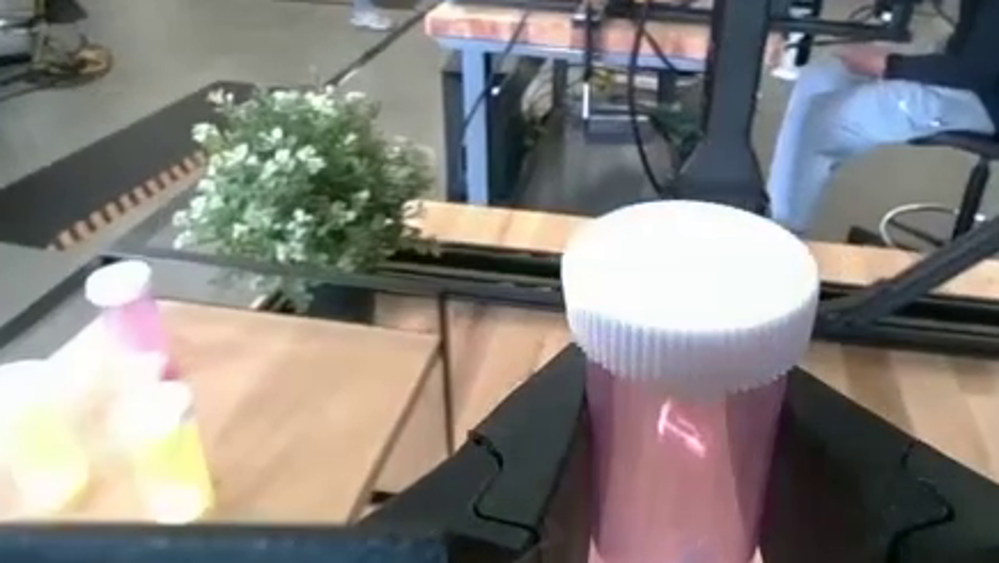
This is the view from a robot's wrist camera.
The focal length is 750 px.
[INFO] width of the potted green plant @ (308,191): 0.157 meters
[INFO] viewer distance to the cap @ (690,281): 0.082 meters
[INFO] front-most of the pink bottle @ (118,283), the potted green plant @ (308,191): the pink bottle
